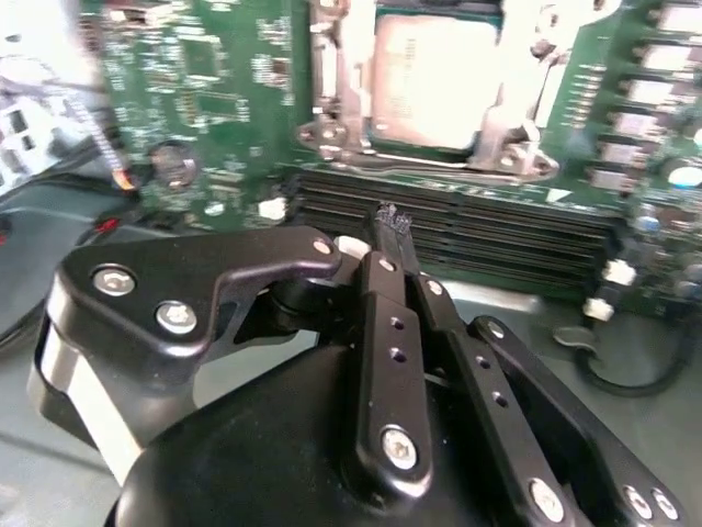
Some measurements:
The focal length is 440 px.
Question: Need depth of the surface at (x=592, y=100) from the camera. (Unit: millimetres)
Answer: The surface at (x=592, y=100) sits about 146 mm away.

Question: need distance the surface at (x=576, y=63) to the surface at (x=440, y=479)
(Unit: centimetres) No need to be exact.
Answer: Looks like 14 cm.

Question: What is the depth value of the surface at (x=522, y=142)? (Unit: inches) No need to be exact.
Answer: 6 in or so.

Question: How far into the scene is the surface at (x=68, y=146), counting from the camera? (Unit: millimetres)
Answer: Around 245 mm.

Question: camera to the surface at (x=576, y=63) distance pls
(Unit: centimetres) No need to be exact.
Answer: Estimated at 14 cm.

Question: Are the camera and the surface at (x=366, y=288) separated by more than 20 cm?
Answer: No.

